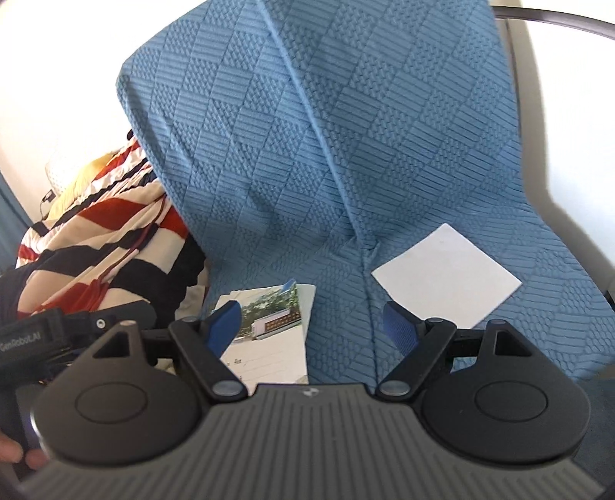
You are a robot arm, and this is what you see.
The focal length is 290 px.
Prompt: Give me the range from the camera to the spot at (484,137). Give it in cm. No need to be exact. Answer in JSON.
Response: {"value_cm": 41}

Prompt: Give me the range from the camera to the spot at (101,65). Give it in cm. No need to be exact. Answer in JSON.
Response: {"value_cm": 115}

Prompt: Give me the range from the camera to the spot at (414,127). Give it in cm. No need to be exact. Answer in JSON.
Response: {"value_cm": 41}

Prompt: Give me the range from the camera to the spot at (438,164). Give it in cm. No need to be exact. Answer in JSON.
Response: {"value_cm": 44}

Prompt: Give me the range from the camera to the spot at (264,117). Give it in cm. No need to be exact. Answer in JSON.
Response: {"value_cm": 45}

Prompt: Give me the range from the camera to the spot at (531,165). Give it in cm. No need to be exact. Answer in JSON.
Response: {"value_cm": 50}

